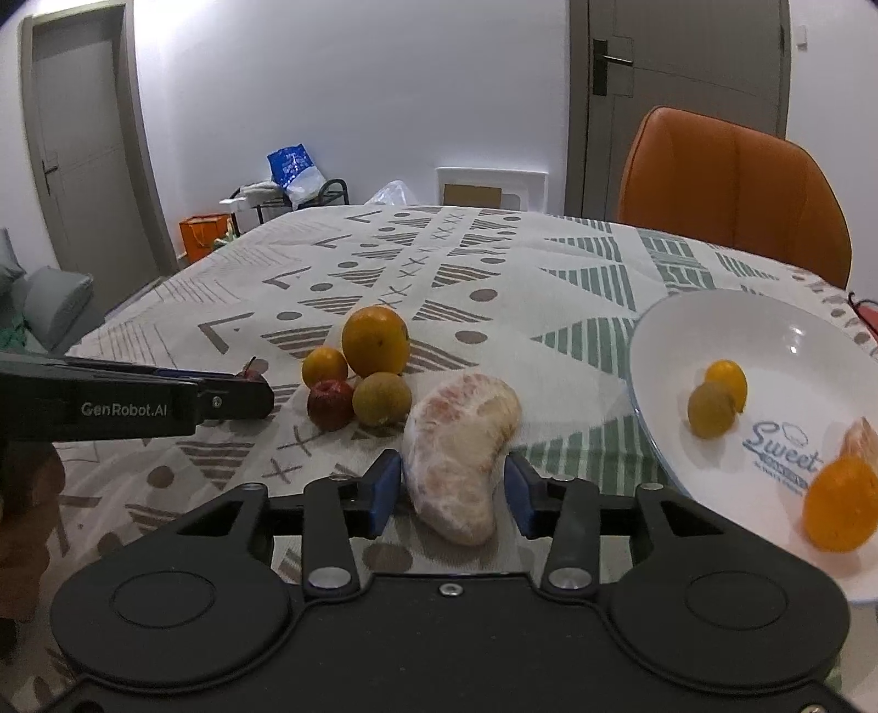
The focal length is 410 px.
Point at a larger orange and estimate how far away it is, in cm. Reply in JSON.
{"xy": [373, 335], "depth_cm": 20.4}
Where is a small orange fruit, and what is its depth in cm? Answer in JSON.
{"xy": [324, 365], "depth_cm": 20.6}
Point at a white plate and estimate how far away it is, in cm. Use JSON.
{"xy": [739, 481], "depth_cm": 14.7}
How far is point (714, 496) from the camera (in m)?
0.142
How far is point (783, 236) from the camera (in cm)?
52.5
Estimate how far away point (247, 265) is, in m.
0.367
